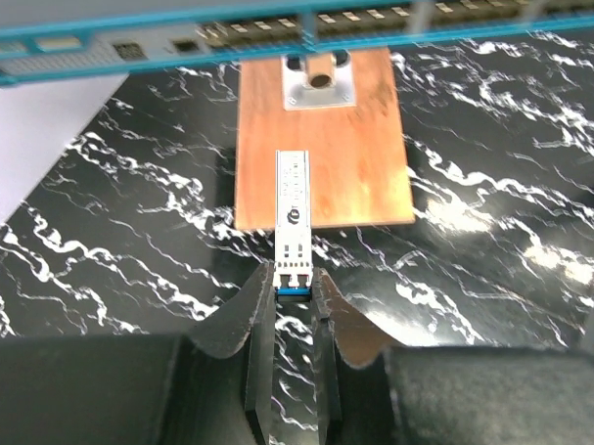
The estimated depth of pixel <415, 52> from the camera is 0.572 m.
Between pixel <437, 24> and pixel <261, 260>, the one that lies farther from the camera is pixel <261, 260>.
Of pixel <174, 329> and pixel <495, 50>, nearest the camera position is pixel <174, 329>.
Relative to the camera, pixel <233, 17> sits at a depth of 0.214 m.
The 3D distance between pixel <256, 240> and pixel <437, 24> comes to 0.319 m.
